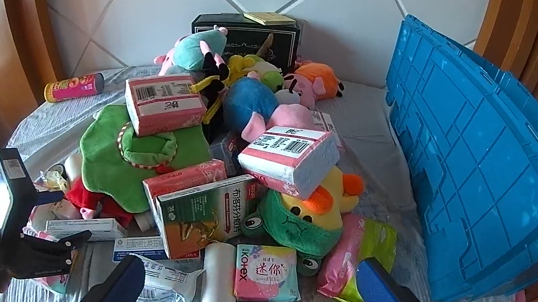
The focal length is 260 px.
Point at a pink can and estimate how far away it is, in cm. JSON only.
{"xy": [88, 85], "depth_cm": 60.4}
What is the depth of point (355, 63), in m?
0.721
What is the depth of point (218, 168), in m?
0.363
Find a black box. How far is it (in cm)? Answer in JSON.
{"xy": [247, 34], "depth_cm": 57.4}
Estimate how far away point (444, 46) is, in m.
0.293
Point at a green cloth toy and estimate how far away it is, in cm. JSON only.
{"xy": [311, 241], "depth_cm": 32.5}
